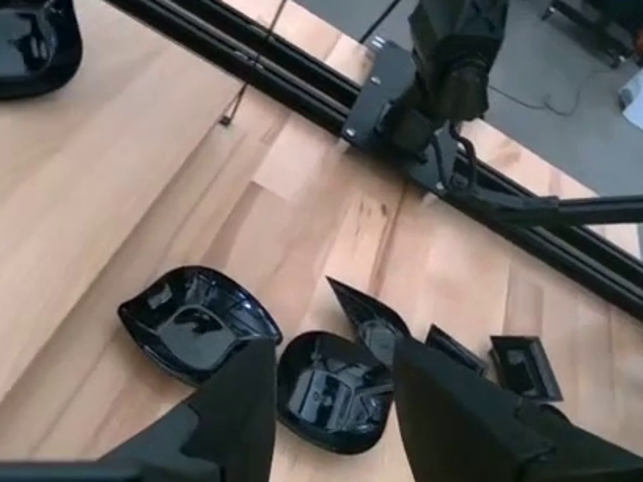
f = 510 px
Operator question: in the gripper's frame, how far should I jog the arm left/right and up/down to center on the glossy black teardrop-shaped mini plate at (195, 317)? left 7.5 cm and down 8.7 cm
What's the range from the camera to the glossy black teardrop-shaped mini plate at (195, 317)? 34.1 cm
